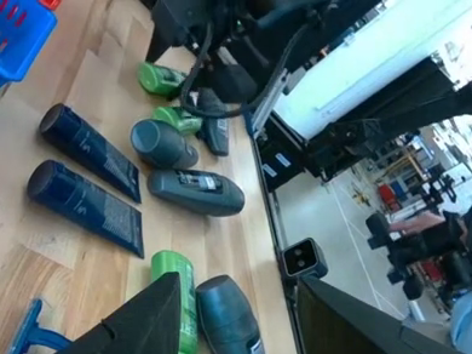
- Which way, left or right, should the view swing so the shot moves off the green Pert tube located at <170, 261> and onto the dark blue tube located at <59, 188>?
- left
- If you sort the dark blue tube located at <59, 188> and the green Pert tube located at <170, 261> by x ascending, which is at index 0, the dark blue tube located at <59, 188> or the green Pert tube located at <170, 261>?
- the dark blue tube
